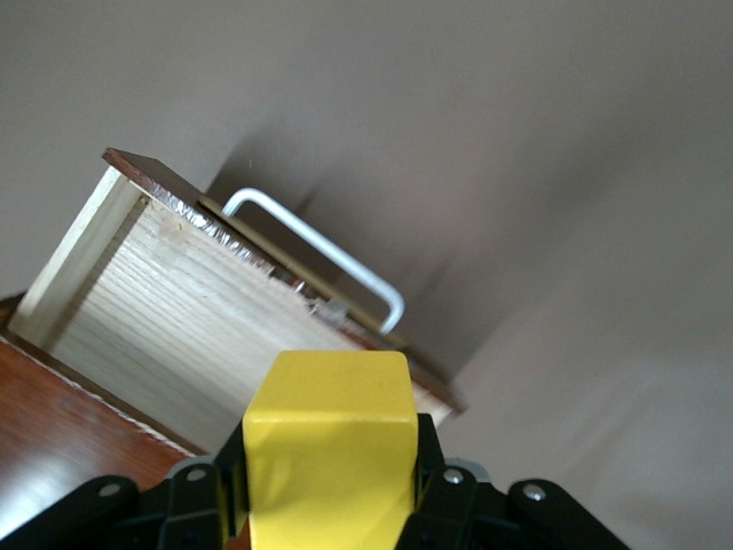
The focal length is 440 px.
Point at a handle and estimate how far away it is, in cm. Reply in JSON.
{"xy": [347, 262], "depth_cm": 35.9}
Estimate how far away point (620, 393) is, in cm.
53.9
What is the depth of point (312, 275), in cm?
37.9
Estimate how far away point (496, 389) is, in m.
0.539
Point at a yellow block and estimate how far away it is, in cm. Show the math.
Location: (329, 423)
Edges: (245, 450), (416, 450)
Apparent span = 416 − 245 = 171 px
Real span ≈ 5.0 cm
Depth = focal length × real span ÷ apparent span = 440 × 5.0 ÷ 171 = 12.9 cm
